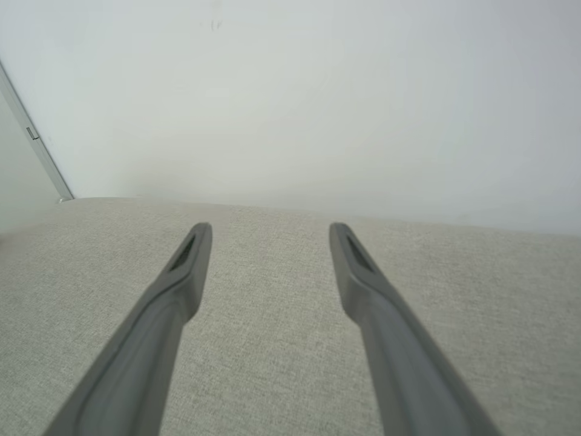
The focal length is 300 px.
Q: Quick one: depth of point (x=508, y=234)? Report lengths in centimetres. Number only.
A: 33.3
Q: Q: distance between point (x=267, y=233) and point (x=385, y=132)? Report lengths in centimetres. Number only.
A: 27.0
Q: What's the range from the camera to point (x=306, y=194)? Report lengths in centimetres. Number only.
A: 59.6
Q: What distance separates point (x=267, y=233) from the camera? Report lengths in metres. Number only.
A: 0.367
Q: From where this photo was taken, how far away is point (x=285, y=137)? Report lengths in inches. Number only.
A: 21.5
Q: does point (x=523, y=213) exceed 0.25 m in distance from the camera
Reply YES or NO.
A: YES
